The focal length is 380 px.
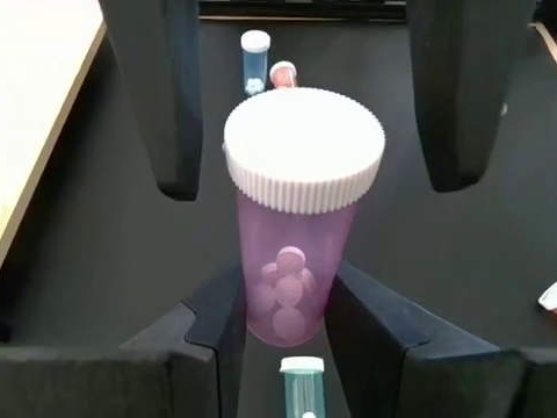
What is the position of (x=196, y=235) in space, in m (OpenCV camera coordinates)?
(-0.067, 0.021, 0.302)

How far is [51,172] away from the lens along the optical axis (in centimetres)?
32.8

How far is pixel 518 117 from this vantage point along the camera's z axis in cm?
39.9

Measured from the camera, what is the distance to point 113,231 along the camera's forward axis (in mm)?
299

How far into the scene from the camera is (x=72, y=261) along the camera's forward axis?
0.925ft

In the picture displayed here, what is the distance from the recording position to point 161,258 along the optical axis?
0.289m

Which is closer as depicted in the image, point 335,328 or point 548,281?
point 335,328

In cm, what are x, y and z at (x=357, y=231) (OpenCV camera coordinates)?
(6.4, 1.9, 31.3)

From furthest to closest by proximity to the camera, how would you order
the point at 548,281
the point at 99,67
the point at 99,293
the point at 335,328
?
the point at 99,67 → the point at 548,281 → the point at 99,293 → the point at 335,328

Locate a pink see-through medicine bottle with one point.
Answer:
[295,233]

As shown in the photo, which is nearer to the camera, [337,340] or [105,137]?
[337,340]

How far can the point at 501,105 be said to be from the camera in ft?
0.209

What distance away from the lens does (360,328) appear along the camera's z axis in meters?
0.078

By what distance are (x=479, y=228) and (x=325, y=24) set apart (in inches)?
12.27

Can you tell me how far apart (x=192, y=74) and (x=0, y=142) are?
0.998 ft

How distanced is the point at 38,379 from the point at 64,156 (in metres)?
0.363

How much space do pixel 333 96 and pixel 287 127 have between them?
1.3 cm

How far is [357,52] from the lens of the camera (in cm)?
44.9
